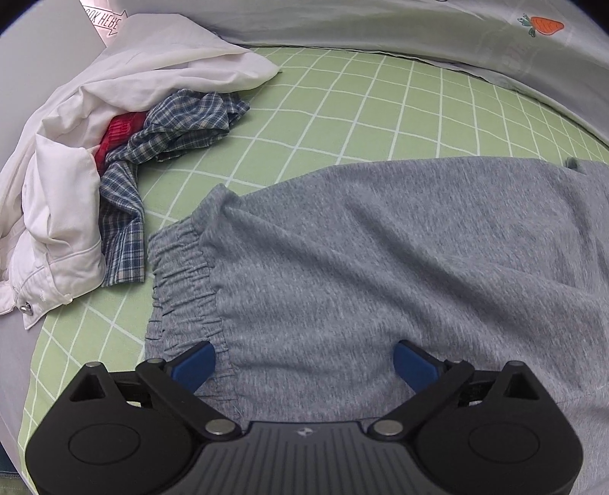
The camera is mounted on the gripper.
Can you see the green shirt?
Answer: no
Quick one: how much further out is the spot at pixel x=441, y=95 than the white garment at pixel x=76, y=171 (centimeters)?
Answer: My estimate is 9 centimetres.
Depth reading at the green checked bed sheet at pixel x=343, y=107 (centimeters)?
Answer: About 24 centimetres from the camera.
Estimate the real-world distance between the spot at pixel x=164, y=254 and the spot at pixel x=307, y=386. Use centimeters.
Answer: About 12 centimetres apart.
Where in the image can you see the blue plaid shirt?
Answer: x=160, y=141
